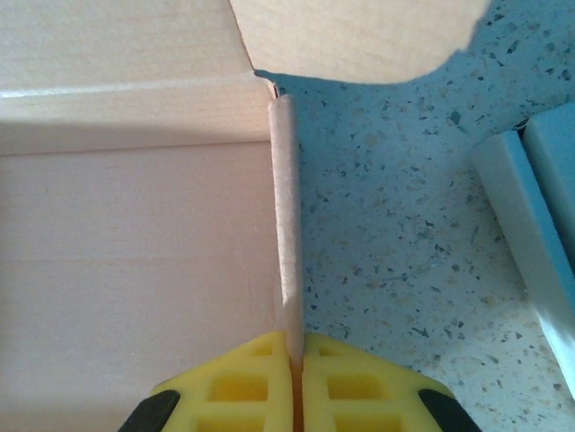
Is the salmon paper box at (133, 233) less than 3 inches out from the lens? no
How much extra distance from the camera does point (363, 230) have compared with point (266, 422)? Along the optical axis, point (363, 230) is offset behind point (266, 422) by 2.4 inches.
How far into the scene is point (273, 216), counting from the camera? The distance from the camera to point (273, 216) comes out to 4.6 inches.
What depth would a depth sensor at the camera report for point (243, 190)? The distance from the camera to point (243, 190) comes out to 4.7 inches.
